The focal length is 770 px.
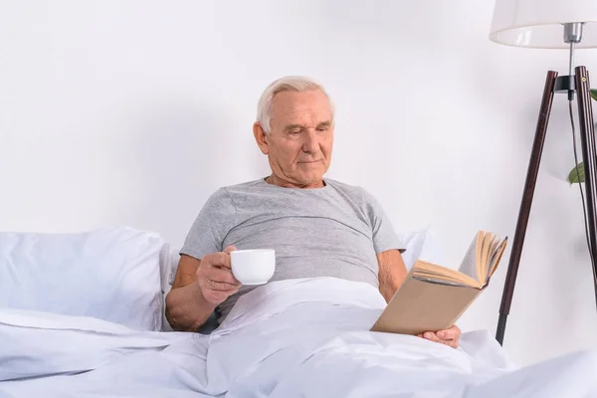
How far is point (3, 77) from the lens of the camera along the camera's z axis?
2350 millimetres

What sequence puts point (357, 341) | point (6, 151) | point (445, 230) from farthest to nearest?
point (445, 230) > point (6, 151) > point (357, 341)

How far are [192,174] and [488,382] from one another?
1.49 meters

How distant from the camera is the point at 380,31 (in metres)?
2.71

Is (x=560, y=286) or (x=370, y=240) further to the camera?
(x=560, y=286)

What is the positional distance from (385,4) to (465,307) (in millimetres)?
1444

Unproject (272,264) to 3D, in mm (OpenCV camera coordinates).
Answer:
(-53, 132, 1562)

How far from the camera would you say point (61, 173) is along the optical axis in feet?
7.88

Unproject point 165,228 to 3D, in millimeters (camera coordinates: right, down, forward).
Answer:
(-429, 95, 2496)

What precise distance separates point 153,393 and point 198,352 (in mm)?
299

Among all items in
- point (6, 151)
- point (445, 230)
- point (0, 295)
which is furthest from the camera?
point (445, 230)

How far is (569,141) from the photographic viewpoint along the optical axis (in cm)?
286

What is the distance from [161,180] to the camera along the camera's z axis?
2.49 metres

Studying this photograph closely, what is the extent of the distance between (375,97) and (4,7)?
4.06ft

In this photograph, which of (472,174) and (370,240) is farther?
(472,174)

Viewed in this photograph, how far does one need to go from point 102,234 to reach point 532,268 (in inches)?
63.5

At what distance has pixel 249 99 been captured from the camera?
8.45 ft

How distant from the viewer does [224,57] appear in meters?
2.54

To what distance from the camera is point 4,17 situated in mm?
2348

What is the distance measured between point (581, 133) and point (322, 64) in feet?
2.89

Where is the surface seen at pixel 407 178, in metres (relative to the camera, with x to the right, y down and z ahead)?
(0.39, -0.07, 2.75)

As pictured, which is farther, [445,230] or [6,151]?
[445,230]

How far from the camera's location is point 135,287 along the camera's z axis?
2.02m
